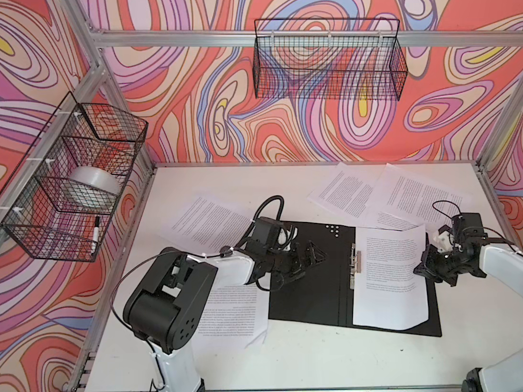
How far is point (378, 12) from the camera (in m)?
0.909
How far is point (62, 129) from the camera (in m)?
0.768
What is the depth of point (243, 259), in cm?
68.2
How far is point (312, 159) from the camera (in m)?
1.270
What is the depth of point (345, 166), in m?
1.247
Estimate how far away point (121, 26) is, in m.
0.903
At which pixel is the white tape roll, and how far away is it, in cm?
(88, 188), 70.9 cm
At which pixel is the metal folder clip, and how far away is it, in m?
(356, 262), 0.978 m
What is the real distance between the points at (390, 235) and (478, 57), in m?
0.568
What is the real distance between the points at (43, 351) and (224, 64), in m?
0.821
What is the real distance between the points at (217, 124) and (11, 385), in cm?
81.7
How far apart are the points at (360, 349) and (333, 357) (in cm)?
6.8
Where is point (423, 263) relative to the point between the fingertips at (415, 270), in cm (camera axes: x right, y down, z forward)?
-1.3, -3.8, -10.3
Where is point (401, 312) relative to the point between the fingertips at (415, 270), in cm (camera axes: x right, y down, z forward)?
-4.8, 9.8, -4.4
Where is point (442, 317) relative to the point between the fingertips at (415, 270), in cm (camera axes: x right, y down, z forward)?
5.2, 11.0, -4.8
